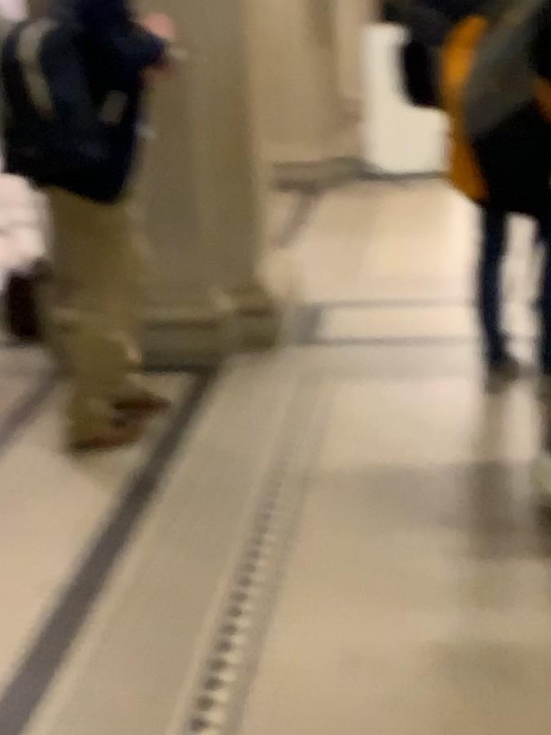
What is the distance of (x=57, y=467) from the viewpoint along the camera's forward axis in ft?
13.8

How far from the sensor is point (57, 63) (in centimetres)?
380

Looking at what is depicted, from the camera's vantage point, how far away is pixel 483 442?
4.18m

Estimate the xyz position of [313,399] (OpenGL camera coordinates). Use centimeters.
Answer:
(13, -11, -466)

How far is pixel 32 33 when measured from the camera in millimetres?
3806

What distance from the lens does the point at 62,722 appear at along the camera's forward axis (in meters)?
2.74

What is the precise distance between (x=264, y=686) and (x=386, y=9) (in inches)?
92.3

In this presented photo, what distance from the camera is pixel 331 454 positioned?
417cm

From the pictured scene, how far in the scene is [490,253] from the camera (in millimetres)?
4579

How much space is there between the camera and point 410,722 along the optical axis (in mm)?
2689

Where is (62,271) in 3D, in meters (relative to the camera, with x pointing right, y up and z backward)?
(-0.68, 0.31, -4.21)

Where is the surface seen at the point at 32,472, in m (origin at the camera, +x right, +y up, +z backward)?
(-0.77, -0.33, -4.16)

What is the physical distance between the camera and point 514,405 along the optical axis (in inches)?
176
